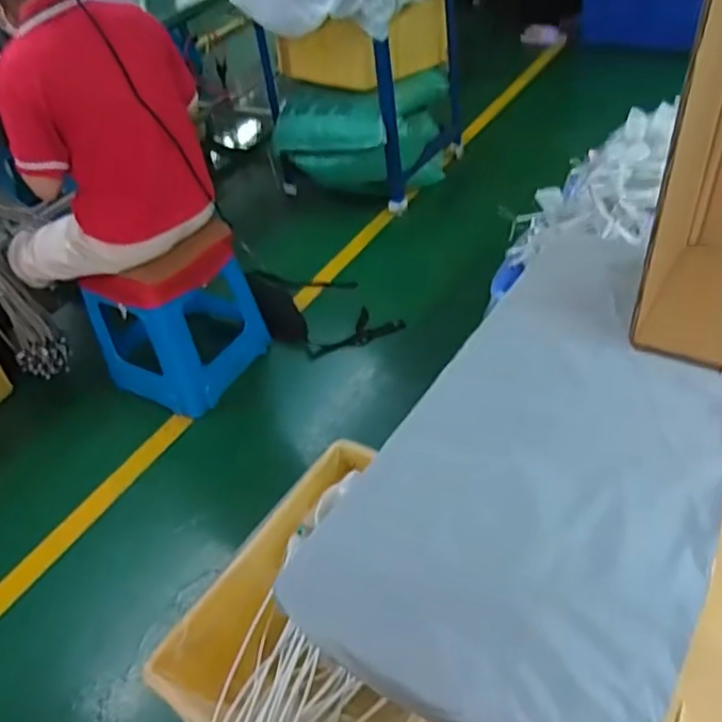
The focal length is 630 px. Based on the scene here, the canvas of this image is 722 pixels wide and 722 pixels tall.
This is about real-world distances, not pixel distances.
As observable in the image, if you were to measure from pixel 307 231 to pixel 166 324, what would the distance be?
861 millimetres

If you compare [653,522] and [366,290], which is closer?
[653,522]

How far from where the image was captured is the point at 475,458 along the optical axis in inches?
23.14

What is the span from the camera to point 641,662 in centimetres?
43.4

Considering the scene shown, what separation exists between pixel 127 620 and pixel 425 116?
76.02 inches

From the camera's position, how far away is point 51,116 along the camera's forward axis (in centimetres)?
122.4

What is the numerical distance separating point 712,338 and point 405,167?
5.806 ft

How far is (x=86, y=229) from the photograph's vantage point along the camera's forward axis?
1.411m

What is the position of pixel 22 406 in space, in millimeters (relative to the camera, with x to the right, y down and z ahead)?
(-939, 126, 1762)

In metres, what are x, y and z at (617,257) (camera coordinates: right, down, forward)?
(0.310, -0.126, 0.767)

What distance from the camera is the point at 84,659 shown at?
1.240 metres

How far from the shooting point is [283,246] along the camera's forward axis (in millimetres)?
2216

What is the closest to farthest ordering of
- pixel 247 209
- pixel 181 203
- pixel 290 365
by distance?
1. pixel 181 203
2. pixel 290 365
3. pixel 247 209

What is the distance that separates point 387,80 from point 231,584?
1.606 metres

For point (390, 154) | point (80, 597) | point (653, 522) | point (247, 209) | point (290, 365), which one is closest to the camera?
point (653, 522)

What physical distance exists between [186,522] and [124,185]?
76.2 centimetres

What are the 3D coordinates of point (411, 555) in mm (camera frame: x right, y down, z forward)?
(42, 163, 531)

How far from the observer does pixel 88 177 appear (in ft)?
4.392

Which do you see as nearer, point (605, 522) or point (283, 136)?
point (605, 522)

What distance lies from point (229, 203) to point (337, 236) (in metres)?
0.496

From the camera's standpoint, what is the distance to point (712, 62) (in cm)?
62.9

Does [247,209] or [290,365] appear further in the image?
[247,209]

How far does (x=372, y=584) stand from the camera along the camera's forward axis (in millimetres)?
514
